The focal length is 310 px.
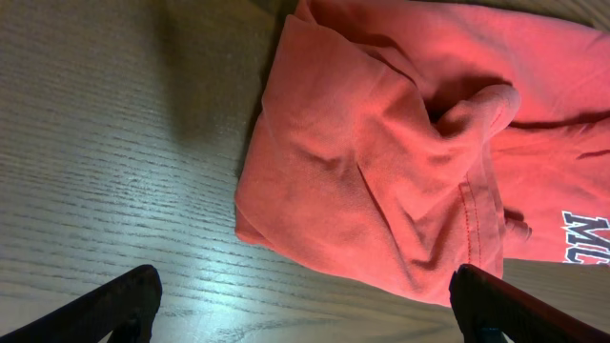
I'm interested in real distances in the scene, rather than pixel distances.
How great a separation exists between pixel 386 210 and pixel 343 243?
31mm

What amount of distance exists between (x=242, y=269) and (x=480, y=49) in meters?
0.206

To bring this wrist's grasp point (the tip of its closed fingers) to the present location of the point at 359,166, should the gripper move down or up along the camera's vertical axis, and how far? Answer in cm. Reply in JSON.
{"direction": "up", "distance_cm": 3.7}

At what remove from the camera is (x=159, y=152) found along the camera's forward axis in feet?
0.556

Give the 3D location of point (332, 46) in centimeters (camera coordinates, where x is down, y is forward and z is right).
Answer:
(-6.5, 15.9, 1.3)

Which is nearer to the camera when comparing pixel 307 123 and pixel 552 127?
pixel 307 123

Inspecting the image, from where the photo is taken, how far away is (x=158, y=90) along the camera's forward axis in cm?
16.1

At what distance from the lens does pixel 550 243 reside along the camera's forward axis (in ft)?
0.852

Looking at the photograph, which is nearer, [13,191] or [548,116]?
[13,191]

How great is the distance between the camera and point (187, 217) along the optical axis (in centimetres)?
18.4

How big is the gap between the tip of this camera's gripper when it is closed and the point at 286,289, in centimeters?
13.3

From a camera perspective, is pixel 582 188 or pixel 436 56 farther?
pixel 582 188

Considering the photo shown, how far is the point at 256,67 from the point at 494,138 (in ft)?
0.532

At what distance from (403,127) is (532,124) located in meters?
0.119

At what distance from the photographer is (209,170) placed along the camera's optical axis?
180 mm

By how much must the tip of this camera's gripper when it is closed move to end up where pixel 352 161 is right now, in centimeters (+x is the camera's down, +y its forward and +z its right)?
(-3.9, 7.8, 2.6)

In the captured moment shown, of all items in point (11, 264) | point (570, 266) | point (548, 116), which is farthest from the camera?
point (570, 266)

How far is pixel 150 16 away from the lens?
0.494 ft

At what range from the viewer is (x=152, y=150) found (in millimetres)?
168

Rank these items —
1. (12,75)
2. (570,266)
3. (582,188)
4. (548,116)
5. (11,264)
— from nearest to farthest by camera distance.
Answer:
(12,75) < (11,264) < (548,116) < (582,188) < (570,266)

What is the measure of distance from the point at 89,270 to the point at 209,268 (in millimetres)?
67

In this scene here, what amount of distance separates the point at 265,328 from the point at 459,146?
0.179 meters

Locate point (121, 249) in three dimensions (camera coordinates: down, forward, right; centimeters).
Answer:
(4.5, 17.8, -10.8)

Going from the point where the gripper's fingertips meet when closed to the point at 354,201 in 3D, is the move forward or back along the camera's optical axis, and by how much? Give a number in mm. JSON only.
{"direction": "forward", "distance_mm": 78}

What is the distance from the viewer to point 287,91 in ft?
0.531

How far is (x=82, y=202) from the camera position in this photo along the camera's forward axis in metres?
0.166

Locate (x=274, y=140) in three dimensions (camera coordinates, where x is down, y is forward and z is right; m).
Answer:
(-0.017, 0.167, -0.018)
